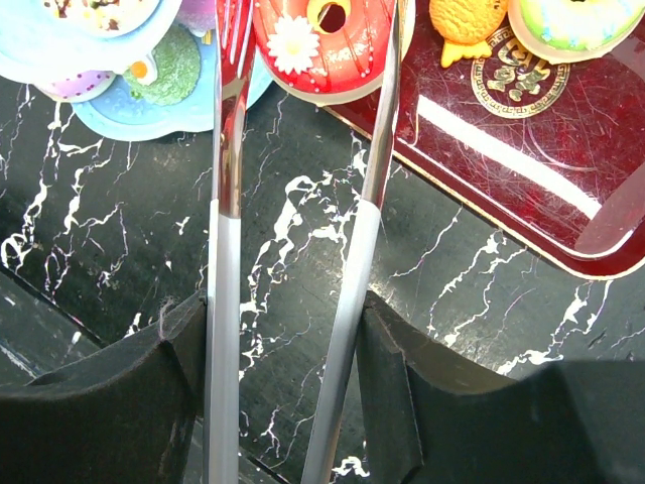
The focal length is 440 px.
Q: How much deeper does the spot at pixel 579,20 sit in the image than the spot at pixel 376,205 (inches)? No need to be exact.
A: 4
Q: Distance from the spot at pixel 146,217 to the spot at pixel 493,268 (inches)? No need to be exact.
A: 10
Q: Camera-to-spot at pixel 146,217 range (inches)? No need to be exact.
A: 13
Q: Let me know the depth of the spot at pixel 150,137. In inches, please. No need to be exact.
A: 12
